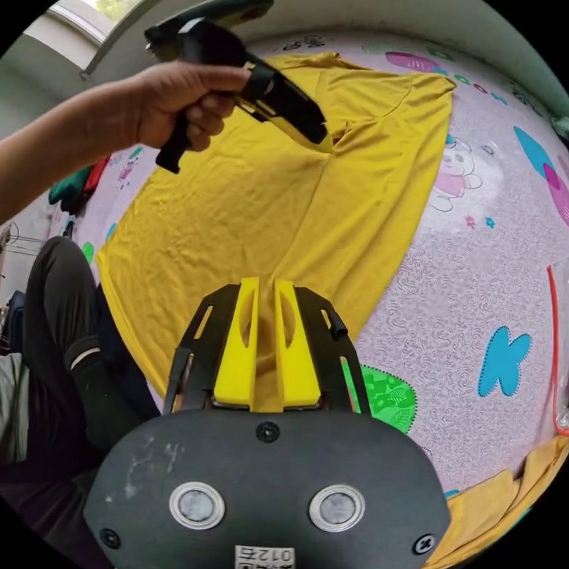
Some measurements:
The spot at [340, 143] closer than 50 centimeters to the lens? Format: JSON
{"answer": true}

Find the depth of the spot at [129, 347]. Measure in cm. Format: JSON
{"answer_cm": 28.9}

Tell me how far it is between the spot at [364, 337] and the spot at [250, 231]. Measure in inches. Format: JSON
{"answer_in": 8.0}

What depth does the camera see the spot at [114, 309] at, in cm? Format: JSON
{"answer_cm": 32.0}

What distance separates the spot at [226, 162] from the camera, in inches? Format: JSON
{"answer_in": 12.3}

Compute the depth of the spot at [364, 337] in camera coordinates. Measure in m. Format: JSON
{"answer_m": 0.212}

